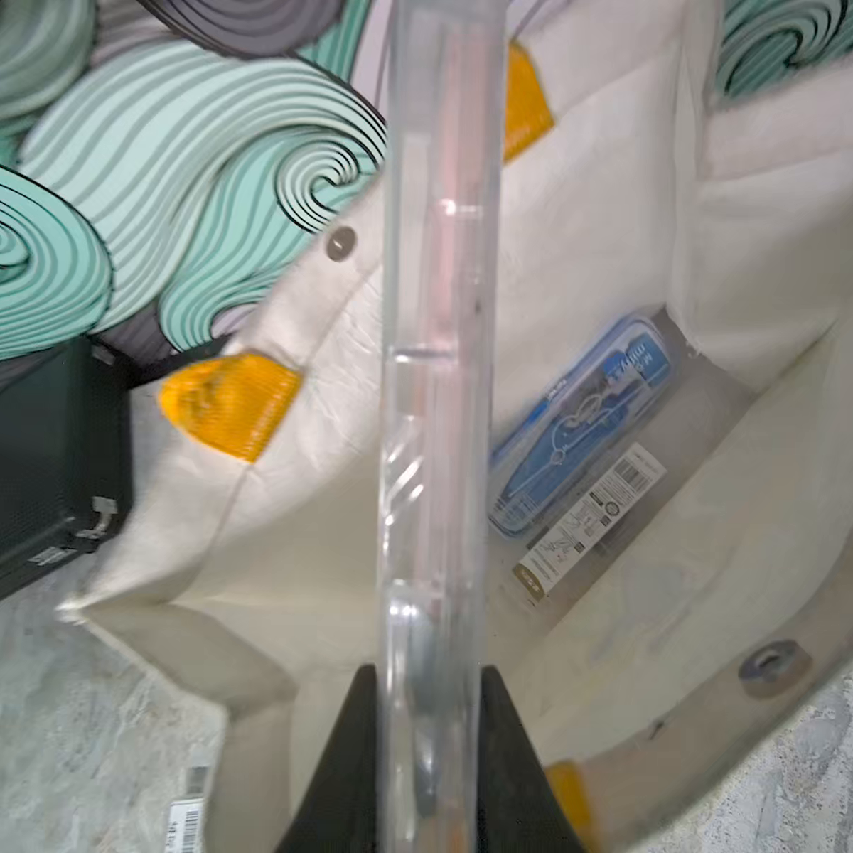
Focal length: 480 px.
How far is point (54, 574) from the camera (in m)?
0.490
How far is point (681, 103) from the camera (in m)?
0.173
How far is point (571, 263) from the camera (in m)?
0.242
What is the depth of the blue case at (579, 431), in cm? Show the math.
Actual size ≈ 5.0 cm
Edges: (545, 397), (602, 454)
Apparent size = √((602 - 545)² + (454 - 397)²) = 81 px
Depth = focal length · actual size / apparent size = 480 · 5.0 / 81 = 29.6 cm
